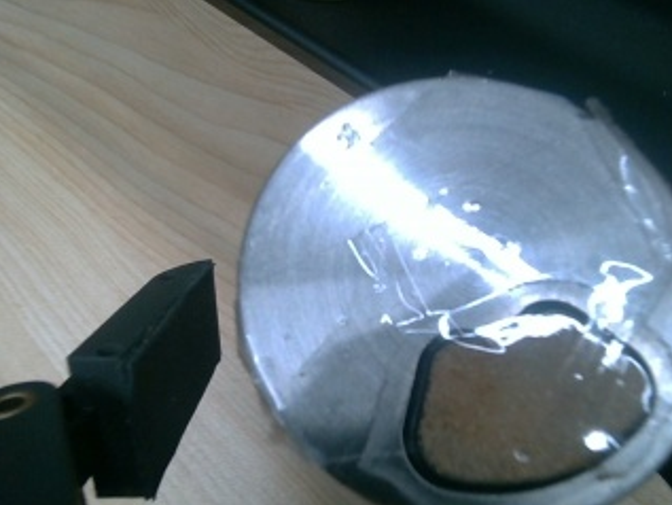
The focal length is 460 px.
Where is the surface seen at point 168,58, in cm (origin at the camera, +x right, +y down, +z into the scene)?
(-6.9, -8.1, 19.2)

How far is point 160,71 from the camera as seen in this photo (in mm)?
190

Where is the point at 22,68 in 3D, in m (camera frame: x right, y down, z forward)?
(-0.131, -0.077, 0.194)

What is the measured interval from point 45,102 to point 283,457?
166 mm

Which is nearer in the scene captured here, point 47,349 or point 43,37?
point 47,349

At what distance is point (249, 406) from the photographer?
14.3 centimetres

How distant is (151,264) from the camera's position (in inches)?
6.35

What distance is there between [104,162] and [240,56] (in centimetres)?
6.9

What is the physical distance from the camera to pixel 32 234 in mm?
167

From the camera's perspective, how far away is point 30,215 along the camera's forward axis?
170mm

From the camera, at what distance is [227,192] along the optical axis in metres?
0.170

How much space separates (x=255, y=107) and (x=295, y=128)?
0.76 inches

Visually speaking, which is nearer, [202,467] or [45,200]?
[202,467]

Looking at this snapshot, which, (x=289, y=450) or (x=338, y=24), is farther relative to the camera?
(x=338, y=24)

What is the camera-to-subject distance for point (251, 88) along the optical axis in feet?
0.608

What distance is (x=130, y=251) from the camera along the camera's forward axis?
163 millimetres

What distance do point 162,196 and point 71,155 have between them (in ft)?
0.139
